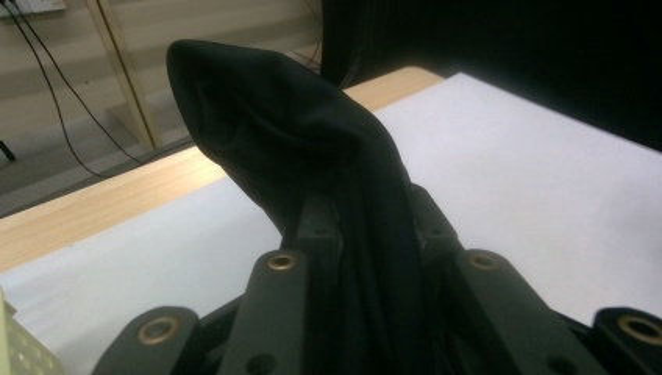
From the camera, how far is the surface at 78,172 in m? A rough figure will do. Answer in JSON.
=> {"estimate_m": 1.26}
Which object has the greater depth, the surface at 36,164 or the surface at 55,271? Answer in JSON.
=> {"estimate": "surface at 36,164"}
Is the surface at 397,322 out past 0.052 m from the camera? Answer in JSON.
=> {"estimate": true}
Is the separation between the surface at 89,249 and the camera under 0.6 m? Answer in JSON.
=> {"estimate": true}
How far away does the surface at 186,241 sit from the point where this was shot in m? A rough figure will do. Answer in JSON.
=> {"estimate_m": 0.30}
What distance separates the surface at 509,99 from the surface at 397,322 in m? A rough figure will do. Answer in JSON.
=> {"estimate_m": 0.55}
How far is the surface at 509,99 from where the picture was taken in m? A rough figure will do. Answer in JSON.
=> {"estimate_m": 0.52}
